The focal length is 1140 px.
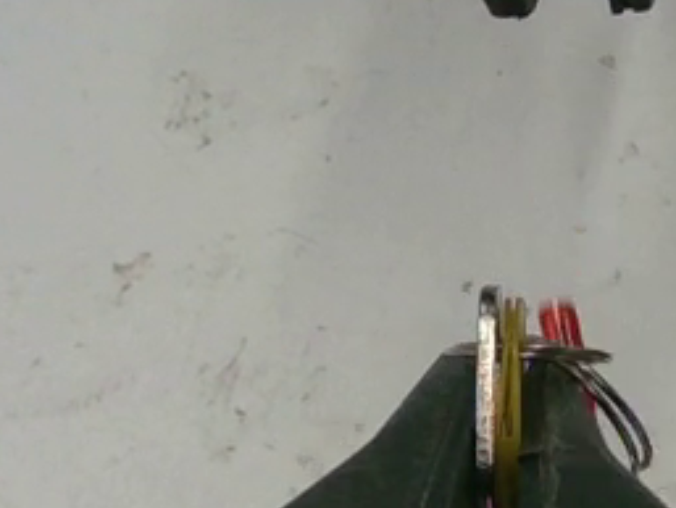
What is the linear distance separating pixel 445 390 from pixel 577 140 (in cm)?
27.0

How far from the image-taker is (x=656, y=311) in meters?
0.348

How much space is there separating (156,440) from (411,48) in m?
0.165

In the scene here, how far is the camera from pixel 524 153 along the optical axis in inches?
15.28

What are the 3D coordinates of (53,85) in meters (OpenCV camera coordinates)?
(-0.110, -0.067, 0.481)

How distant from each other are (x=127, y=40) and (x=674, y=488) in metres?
0.282

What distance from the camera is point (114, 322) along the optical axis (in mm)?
424

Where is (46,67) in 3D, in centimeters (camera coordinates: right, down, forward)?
(-11.4, -7.5, 48.7)

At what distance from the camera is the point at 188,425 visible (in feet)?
1.299

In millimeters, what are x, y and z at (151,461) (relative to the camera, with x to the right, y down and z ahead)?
(-60, 69, 396)

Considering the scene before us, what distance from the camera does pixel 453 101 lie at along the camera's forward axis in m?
0.408

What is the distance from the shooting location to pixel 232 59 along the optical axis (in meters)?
0.453

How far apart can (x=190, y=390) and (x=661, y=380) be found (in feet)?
0.523

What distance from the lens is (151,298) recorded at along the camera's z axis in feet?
1.385

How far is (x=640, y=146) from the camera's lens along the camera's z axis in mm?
373

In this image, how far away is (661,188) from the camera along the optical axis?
1.193 feet
